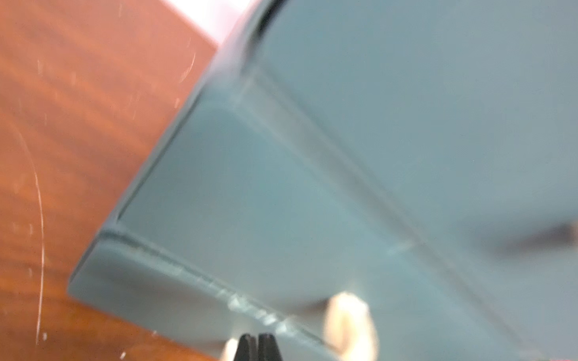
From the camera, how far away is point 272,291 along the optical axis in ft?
0.364

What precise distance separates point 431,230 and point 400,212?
0.011m

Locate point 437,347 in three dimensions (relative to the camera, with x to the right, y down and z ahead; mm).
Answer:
(69, 75, 135)

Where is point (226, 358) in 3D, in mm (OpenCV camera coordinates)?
(-34, 90, 138)

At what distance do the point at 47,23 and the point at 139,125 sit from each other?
103 mm

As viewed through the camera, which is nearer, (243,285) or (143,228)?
(143,228)

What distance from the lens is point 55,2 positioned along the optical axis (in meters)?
0.211

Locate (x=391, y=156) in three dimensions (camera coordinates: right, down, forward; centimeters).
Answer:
(2.2, -0.5, 6.2)

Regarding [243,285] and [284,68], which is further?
[243,285]

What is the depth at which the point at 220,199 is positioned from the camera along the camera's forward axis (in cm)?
7.4

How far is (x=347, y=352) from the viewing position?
0.098m

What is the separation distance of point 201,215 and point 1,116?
16.7 cm

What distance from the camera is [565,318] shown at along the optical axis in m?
0.104

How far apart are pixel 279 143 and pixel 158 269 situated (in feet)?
0.244

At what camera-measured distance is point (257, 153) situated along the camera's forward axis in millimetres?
63

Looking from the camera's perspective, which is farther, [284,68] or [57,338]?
[57,338]

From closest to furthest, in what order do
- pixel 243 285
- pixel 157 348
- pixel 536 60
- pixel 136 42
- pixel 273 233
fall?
pixel 536 60 < pixel 273 233 < pixel 243 285 < pixel 157 348 < pixel 136 42

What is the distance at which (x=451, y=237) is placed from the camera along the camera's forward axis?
0.079m

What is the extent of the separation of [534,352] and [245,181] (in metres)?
0.147

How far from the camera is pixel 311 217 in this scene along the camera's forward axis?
78 millimetres

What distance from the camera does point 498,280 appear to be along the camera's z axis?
9.1 cm

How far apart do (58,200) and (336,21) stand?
0.180 meters

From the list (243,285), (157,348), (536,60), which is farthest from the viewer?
(157,348)
